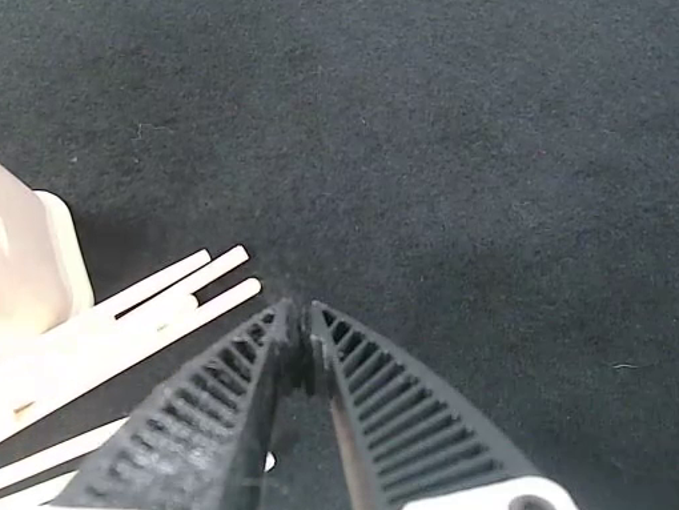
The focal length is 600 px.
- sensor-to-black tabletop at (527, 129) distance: 0.211 meters
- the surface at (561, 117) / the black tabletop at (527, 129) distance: 0.012 meters
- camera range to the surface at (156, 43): 0.261 meters
